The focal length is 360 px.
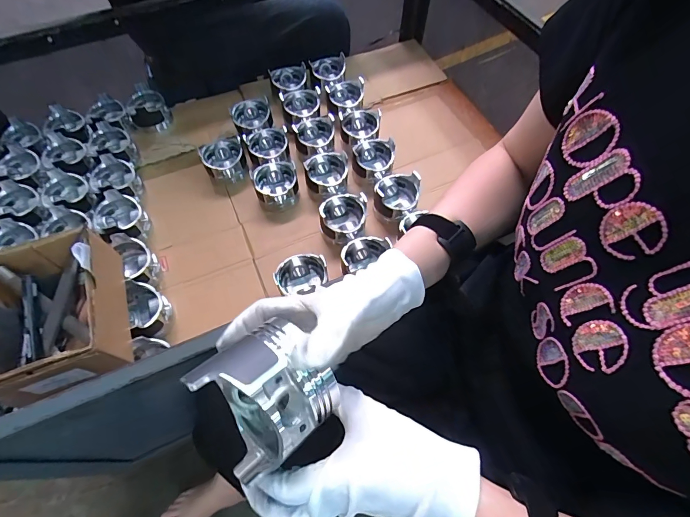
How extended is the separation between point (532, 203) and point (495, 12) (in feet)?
2.110

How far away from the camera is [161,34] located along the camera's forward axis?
74.8 centimetres

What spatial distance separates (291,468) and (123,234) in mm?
542

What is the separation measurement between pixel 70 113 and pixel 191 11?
0.359m

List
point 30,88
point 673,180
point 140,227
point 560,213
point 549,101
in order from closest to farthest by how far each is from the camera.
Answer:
point 673,180, point 560,213, point 549,101, point 140,227, point 30,88

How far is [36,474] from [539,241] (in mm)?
743

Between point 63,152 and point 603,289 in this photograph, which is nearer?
point 603,289

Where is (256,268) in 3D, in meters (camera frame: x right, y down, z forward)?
(-0.168, 0.018, 0.679)

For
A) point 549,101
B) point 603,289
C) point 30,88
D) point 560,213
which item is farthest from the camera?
point 30,88

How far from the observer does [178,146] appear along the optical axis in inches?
32.80

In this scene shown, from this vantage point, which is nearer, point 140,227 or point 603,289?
point 603,289

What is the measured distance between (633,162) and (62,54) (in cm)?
95.9

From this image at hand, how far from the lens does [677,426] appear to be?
0.172 metres

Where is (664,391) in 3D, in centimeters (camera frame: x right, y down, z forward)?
(16.0, 6.7, 18.0)

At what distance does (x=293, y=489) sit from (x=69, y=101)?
38.86 inches

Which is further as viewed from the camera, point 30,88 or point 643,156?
point 30,88

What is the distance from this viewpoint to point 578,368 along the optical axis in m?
0.227

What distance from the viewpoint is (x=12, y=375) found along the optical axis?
415 mm

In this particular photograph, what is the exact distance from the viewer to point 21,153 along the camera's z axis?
2.434 feet

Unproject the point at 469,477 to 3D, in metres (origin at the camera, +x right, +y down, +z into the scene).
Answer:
(0.083, 0.145, 0.237)

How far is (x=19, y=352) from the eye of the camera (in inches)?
19.02

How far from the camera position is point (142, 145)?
0.818m

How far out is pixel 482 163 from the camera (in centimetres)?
39.3
